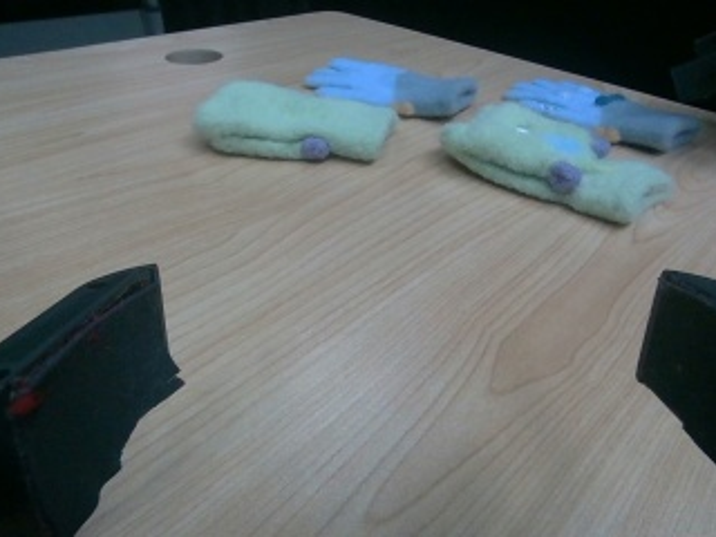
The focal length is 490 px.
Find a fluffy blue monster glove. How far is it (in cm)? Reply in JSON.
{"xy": [379, 83], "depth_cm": 36.6}
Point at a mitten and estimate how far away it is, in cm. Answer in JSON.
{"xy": [265, 119], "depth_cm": 27.6}
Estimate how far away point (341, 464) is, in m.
0.136
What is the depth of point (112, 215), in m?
0.227
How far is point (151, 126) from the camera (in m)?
0.311
